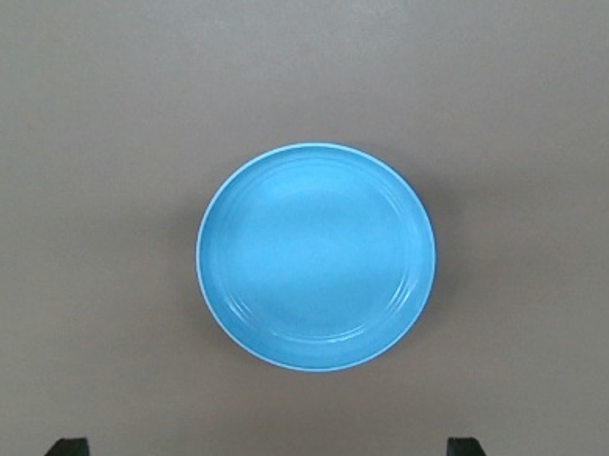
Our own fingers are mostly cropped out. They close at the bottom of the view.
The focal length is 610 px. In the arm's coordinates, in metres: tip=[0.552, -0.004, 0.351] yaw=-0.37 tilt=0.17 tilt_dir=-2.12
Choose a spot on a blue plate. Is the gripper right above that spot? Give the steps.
Blue plate: at (318, 256)
Where the gripper would land: (308, 189)
Offset right in the image ≈ 0.008 m
Offset up in the image ≈ -0.058 m
Image right, in the arm's axes = (cos(yaw), sin(yaw)) = (cos(-0.37), sin(-0.37)) = (0.932, -0.362)
Image up, in the arm's axes = (-sin(yaw), cos(yaw)) = (0.362, 0.932)
Move = offset right × image right + offset up × image up = 0.008 × (0.932, -0.362) + (-0.058) × (0.362, 0.932) = (-0.014, -0.057) m
New position = tip + move = (0.552, -0.004) + (-0.014, -0.057) = (0.538, -0.061) m
Length of the move = √((-0.014)² + (-0.057)²) = 0.059 m
Lined up (within 0.02 m)? 0.059 ≥ 0.02, so no
